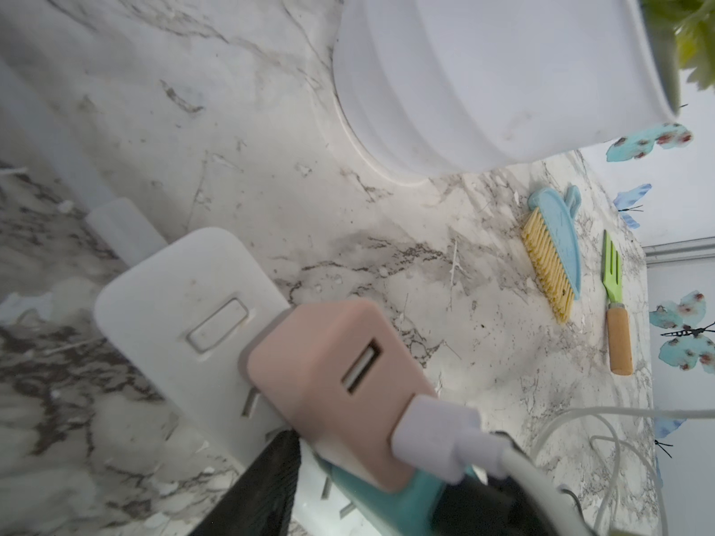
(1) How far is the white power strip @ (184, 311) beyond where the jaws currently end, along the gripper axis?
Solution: 6 mm
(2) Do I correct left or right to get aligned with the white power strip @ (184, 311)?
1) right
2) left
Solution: 2) left
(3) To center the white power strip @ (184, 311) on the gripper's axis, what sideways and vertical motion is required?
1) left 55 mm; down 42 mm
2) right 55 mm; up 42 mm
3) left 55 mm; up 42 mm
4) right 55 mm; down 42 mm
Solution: 3) left 55 mm; up 42 mm
